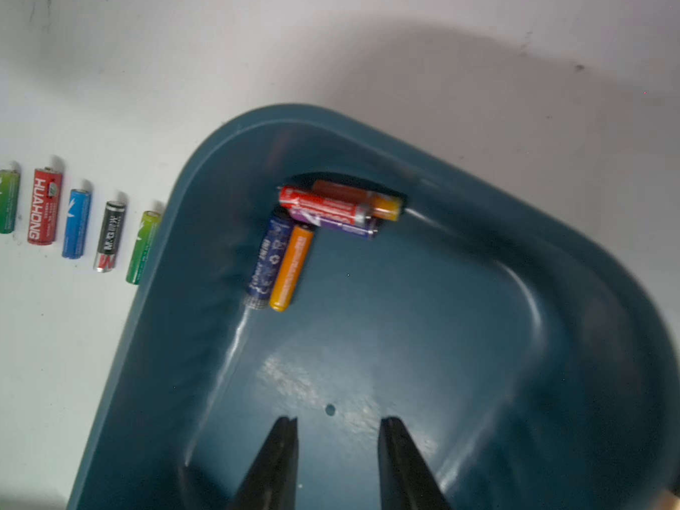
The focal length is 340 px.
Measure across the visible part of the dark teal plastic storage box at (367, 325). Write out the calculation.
Actual size ≈ 17.2 cm
Edge pixels: (125, 325), (663, 325)
Apparent size = 663 − 125 = 538 px
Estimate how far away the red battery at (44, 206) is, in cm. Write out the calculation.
Actual size ≈ 4.9 cm
Edge pixels: (40, 244), (49, 167)
Apparent size = √((49 − 40)² + (244 − 167)²) = 78 px
Distance from the camera = focal length × actual size / apparent size = 340 × 4.9 / 78 = 21.4 cm
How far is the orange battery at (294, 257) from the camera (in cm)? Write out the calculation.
Actual size ≈ 4.4 cm
Edge pixels: (277, 310), (305, 224)
Apparent size = √((305 − 277)² + (310 − 224)²) = 90 px
Distance from the camera = focal length × actual size / apparent size = 340 × 4.4 / 90 = 16.6 cm
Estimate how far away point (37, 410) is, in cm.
25.2
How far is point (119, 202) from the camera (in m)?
0.208
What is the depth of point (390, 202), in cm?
14.9
